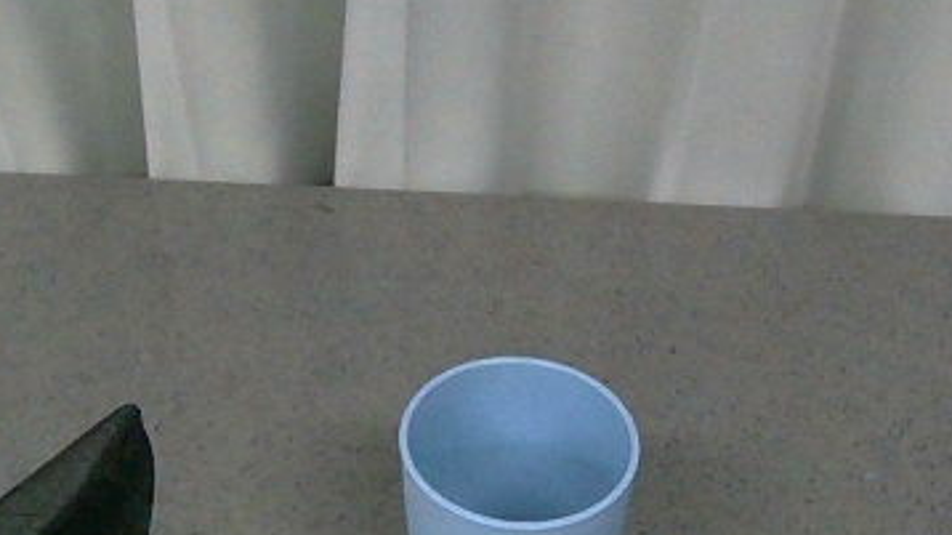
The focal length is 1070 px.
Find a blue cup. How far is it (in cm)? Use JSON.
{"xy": [517, 443], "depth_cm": 39.2}
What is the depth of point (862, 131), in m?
0.66
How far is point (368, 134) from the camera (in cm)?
65.7
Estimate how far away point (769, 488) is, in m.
0.47
